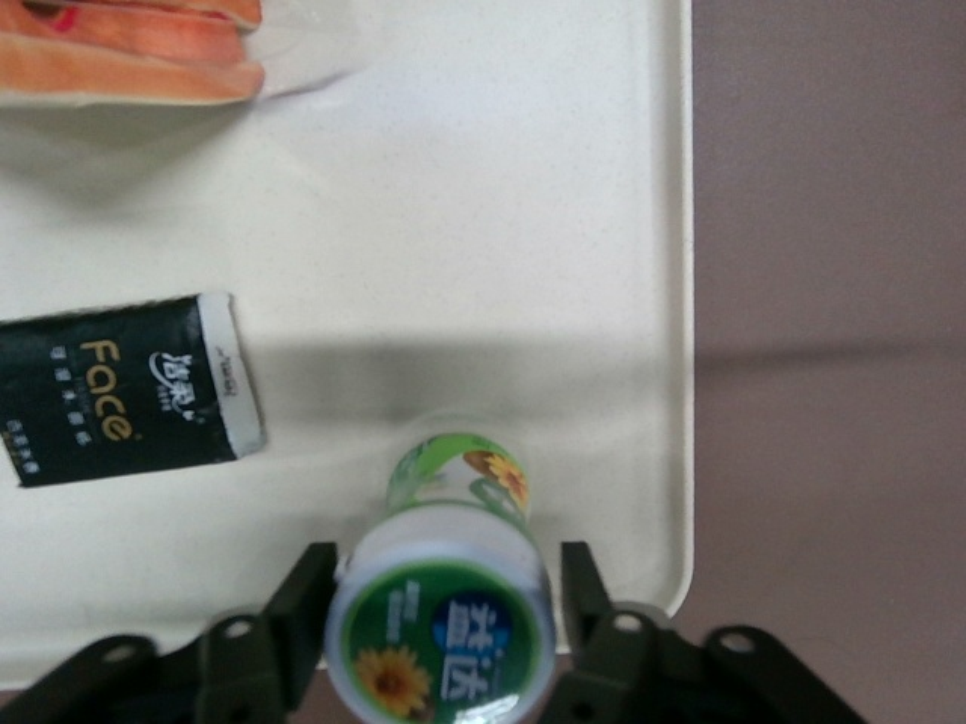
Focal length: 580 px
What's the lateral misalignment of the cream tray seen at (x=498, y=198) relative to the jaws in inches? Answer in JSON. Positive means left.
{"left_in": -0.5}
What's the spacing between the jaw tips and the green gum seen at (x=449, y=605) in inches? Answer in JSON.
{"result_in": 1.0}
fingertips to the cream tray seen at (x=498, y=198), forward component along the tool axis only in inches? Answer in JSON.
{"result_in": 2.0}
